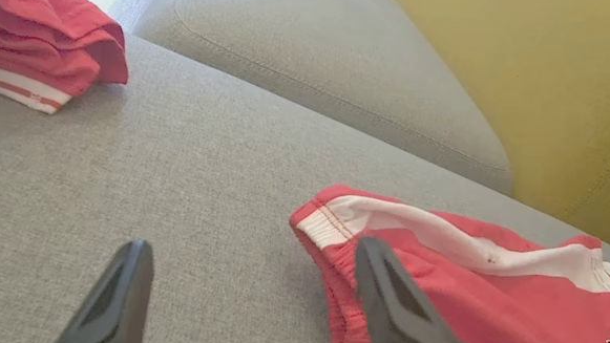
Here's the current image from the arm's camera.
1. Work out how far the garment near [521, 334] is from the camera's viewpoint. A rough figure will do.
Roughly 22 centimeters.
2. How much farther off is the spot at pixel [440, 1] than the spot at pixel [434, 141]? A rough figure will do.
Roughly 61 centimeters.
3. How far away from the viewer does the spot at pixel [303, 230] sit? A rough figure will do.
Roughly 24 centimeters.
4. How far away from the viewer does the spot at pixel [584, 173] sit? A rough figure will do.
Roughly 73 centimeters.
5. How far does the camera sit from the spot at pixel [553, 185]? A rough figure will do.
Roughly 77 centimeters.
6. Give the depth of the spot at pixel [421, 8] relative to the camera. A rough figure will do.
Roughly 139 centimeters.
